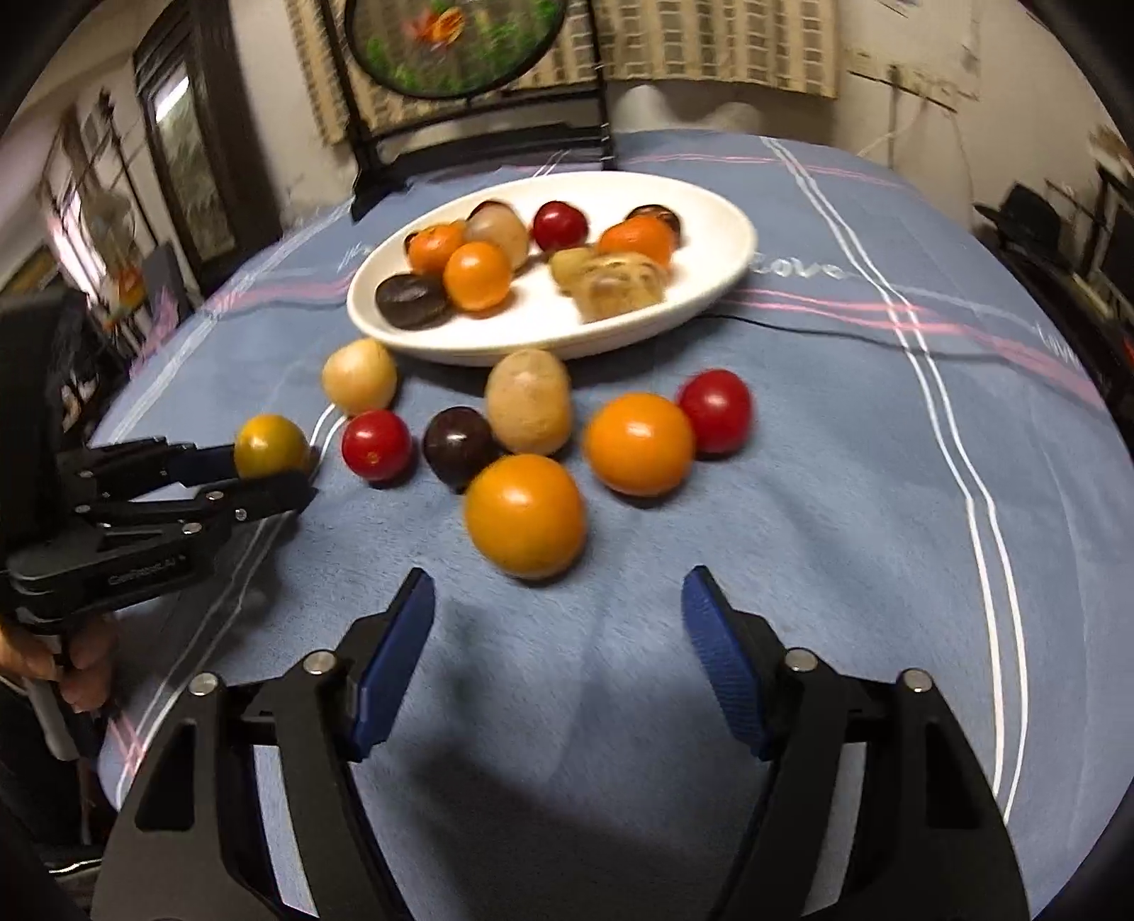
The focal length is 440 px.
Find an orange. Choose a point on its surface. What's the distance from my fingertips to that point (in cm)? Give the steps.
Where the fingertips would meet: pixel (565, 583), depth ≈ 12.9 cm
Orange: pixel (525, 516), depth ≈ 12.0 cm
Ahead = object depth - fingertip depth = 12.0 - 12.9 = -0.9 cm
Right of the fingertips ≈ -1.1 cm
Down from the fingertips ≈ -2.2 cm
Distance = √(ahead² + right² + down²) = √((-0.9)² + (-1.1)² + (-2.2)²) = 2.6 cm
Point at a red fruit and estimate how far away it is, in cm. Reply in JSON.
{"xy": [714, 397], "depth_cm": 14.6}
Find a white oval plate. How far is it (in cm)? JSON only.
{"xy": [718, 238], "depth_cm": 23.5}
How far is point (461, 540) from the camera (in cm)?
15.3
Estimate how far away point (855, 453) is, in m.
0.147
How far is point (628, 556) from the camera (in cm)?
13.9
